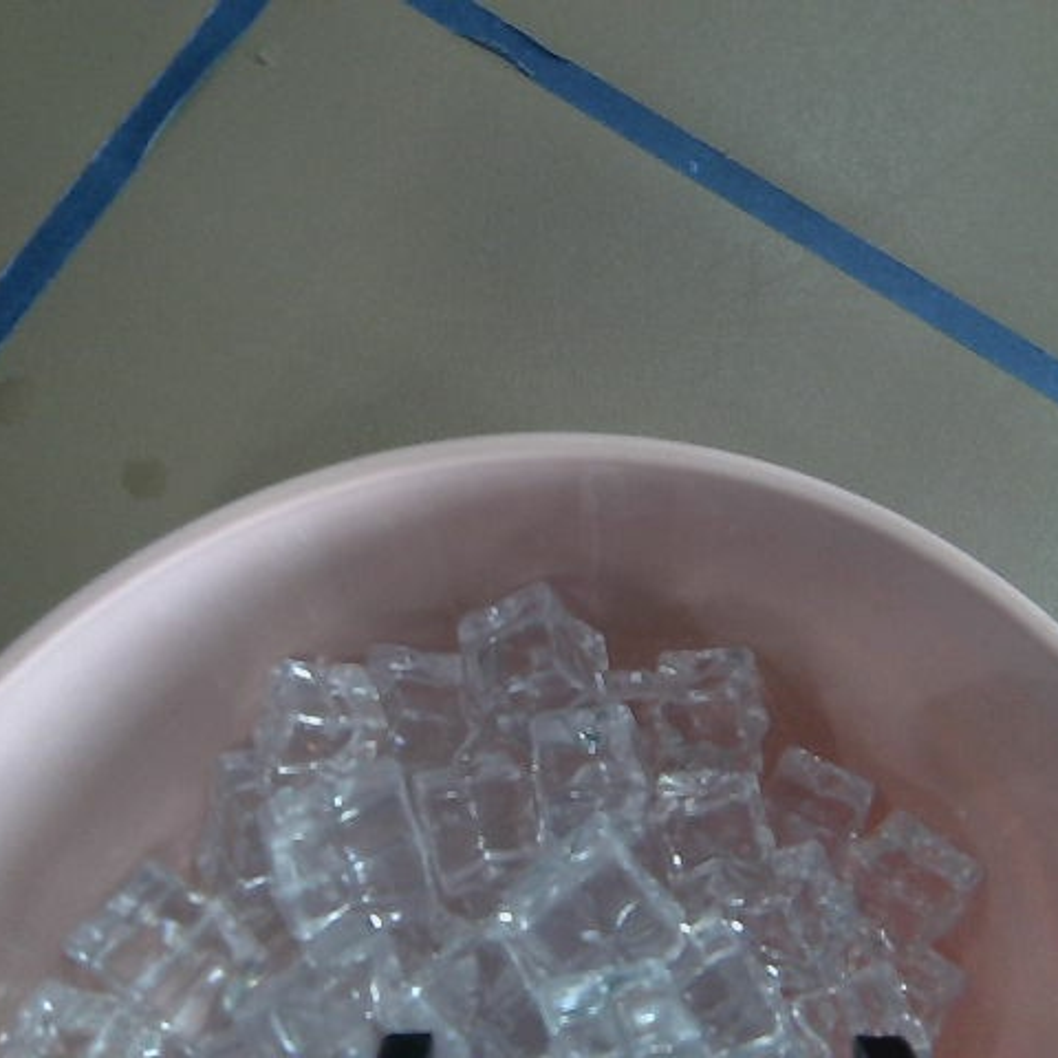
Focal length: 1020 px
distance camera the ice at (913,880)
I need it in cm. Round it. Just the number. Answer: 19
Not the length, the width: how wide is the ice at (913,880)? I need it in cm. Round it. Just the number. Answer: 2
